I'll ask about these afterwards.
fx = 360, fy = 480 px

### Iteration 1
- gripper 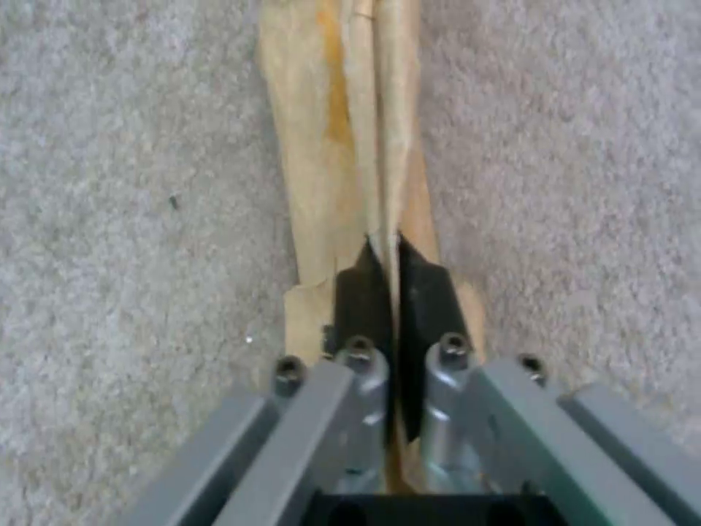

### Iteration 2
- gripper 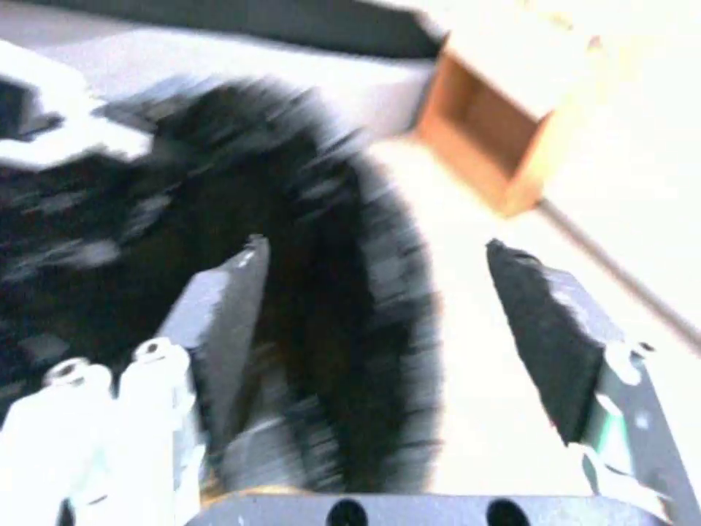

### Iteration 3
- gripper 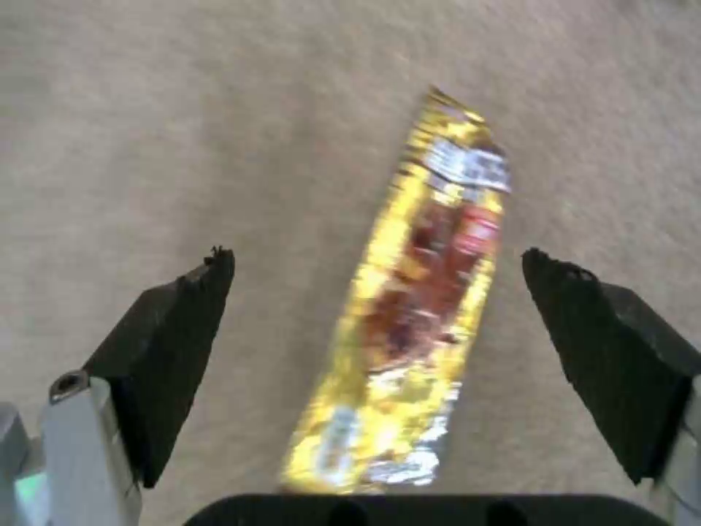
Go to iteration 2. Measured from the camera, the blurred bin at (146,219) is 259 millimeters away.
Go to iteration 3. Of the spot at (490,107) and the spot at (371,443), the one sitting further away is the spot at (490,107).
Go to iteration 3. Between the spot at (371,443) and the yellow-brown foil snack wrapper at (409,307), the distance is 57 millimeters.
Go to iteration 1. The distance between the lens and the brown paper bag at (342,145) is 138 millimeters.
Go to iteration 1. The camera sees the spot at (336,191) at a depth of 138 millimeters.
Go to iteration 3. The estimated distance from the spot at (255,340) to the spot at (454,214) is 125 millimeters.
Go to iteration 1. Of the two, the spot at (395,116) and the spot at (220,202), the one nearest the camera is the spot at (395,116).
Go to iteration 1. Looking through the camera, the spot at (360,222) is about 136 millimeters away.
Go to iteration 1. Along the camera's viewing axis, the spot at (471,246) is 146 millimeters out.
